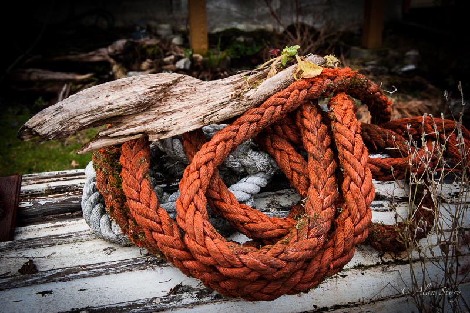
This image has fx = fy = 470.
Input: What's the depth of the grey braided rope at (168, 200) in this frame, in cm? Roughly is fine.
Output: It's 94 cm away.
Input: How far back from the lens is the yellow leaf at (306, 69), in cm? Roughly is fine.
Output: Roughly 97 cm from the viewpoint.
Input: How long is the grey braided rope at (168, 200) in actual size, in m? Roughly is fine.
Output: I'd guess 0.41 m.
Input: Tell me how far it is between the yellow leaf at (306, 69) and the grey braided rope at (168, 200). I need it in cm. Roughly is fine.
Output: About 39 cm, straight-line.
